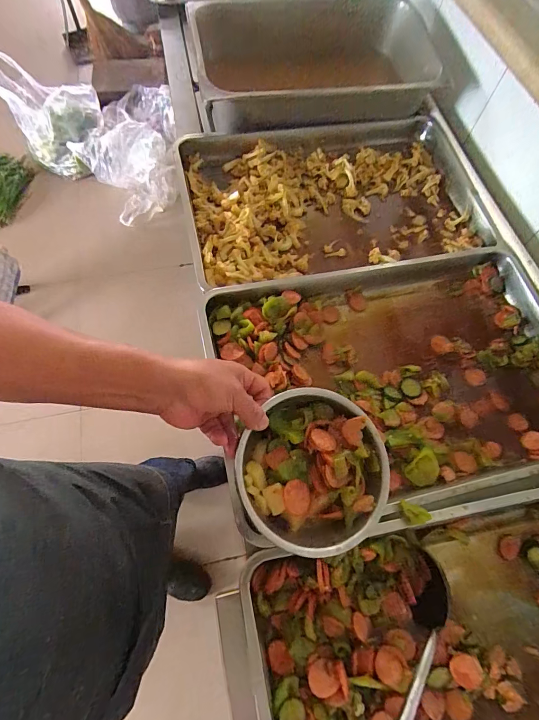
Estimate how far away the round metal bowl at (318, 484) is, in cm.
42.2
